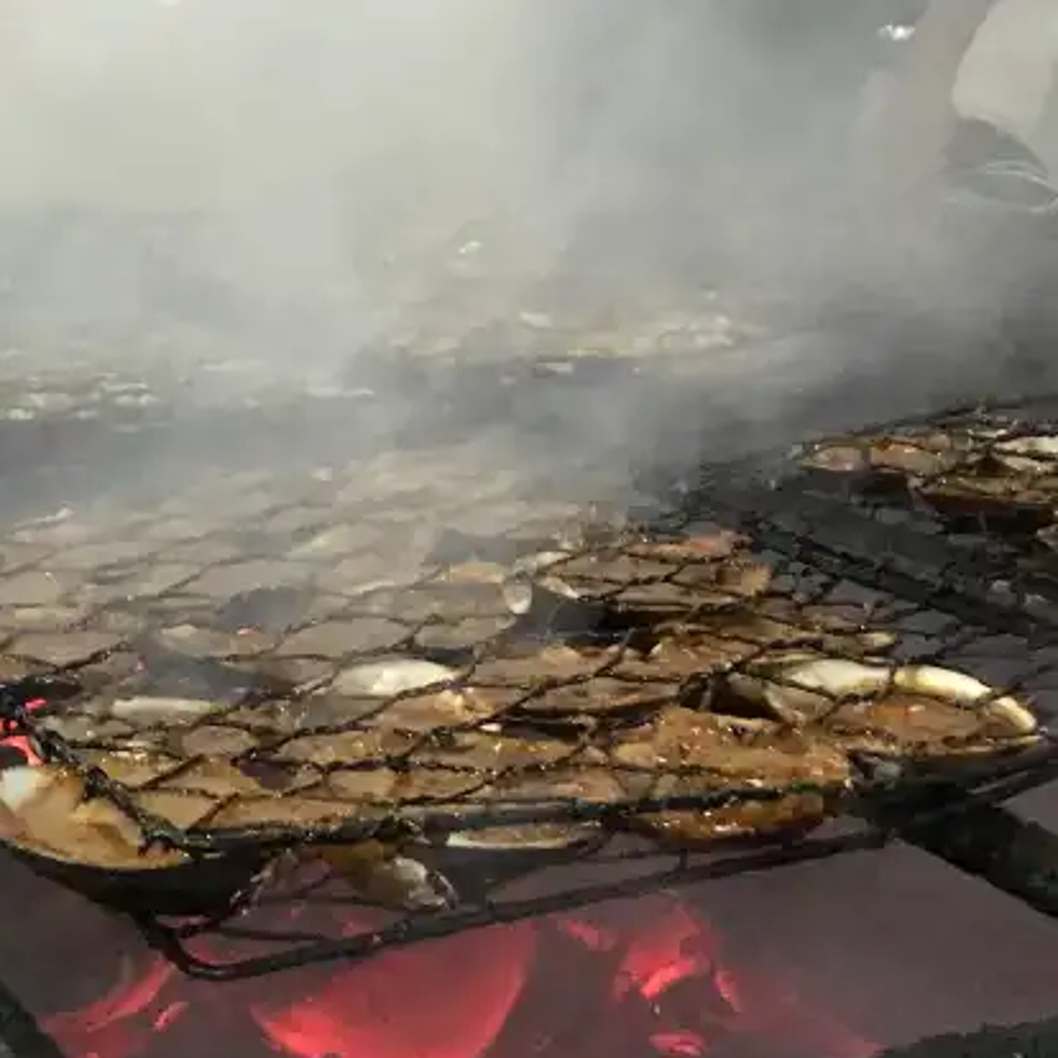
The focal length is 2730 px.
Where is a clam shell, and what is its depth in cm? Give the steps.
Pixel: (885, 706)
Edges: (729, 681), (1038, 729)
Span in pixels = √((1038 − 729)² + (729 − 681)²) = 313 px
True span ≈ 10.0 cm
Depth = focal length × true span ÷ span in pixels = 2730 × 10.0 ÷ 313 = 87.2 cm
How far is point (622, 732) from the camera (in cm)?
84.9
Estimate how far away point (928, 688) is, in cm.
87.9
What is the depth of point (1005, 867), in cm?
82.3
